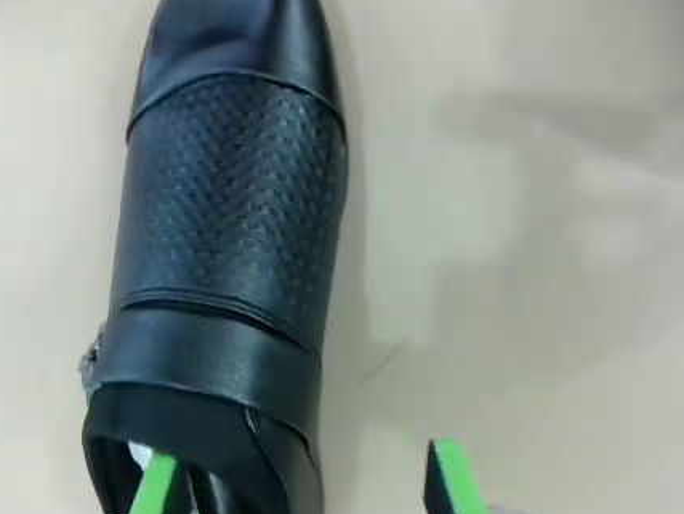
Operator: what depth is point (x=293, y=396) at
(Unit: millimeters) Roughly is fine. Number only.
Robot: 162
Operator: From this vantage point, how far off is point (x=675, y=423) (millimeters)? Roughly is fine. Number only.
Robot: 213
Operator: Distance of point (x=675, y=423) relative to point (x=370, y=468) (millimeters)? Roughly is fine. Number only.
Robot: 135
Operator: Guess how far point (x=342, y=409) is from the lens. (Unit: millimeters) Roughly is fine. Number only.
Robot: 240
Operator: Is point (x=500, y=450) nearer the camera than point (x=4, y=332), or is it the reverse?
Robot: point (x=500, y=450)
